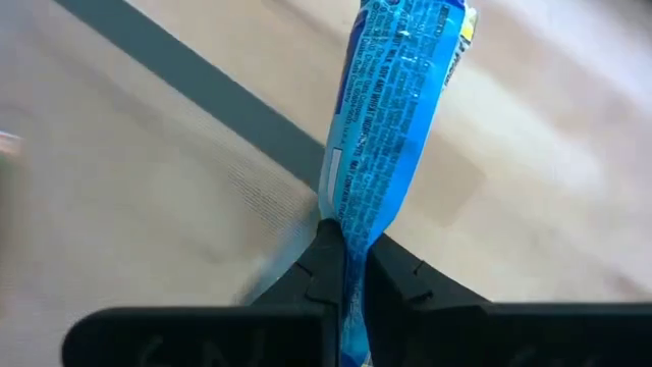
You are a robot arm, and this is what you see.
Operator: What's the distance from my viewpoint to the bright blue granola bar @ x=397, y=112, in cm? Return JSON.
Robot: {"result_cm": 8.6}
Operator: What's the z-distance of the point at x=301, y=136 from the camera, in cm? Return JSON.
Robot: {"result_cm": 19.9}
Operator: Tell me the depth offset from the point at x=409, y=255 to the point at x=171, y=151. I need it in cm. Return JSON.
Robot: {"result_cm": 12.1}
Operator: Range to the point at x=300, y=90, in cm? Return JSON.
Robot: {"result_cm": 20.0}
Operator: What is the distance between the point at x=132, y=188 and the point at x=188, y=294, measured point to point, in cm? Return JSON.
Robot: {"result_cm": 7.3}
Operator: Please verify whether the lens is less than 40 cm from the point at x=132, y=188. Return JSON.
Robot: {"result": true}
